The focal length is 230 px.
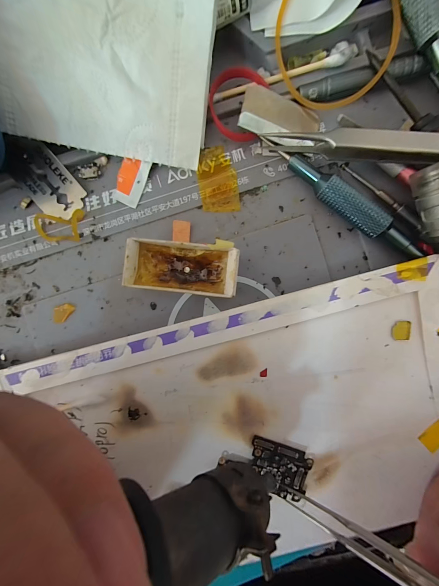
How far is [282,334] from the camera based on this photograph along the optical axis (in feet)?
0.335

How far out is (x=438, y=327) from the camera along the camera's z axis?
103mm

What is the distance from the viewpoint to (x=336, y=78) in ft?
0.334

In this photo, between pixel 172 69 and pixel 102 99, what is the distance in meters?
0.032

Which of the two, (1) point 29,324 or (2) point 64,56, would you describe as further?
(1) point 29,324

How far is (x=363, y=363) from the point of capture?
0.105 m

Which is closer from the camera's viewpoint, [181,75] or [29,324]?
[181,75]

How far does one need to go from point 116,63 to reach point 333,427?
183 millimetres

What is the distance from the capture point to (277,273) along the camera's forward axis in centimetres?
11.3

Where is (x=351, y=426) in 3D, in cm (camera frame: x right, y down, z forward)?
(6.2, 6.3, 10.6)

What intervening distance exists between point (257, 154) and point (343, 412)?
130 millimetres

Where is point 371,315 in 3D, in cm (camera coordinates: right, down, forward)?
(6.8, 1.0, 10.2)

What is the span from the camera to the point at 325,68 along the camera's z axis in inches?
4.12

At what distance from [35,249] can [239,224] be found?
10.2 cm

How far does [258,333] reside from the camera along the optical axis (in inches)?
3.96

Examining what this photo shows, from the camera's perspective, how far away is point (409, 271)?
99 mm

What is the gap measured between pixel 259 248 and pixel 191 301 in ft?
0.140

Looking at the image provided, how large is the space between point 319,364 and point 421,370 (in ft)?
0.159

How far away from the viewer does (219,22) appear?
0.311 feet

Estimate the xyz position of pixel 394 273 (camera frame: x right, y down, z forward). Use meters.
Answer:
(0.076, -0.008, 0.099)
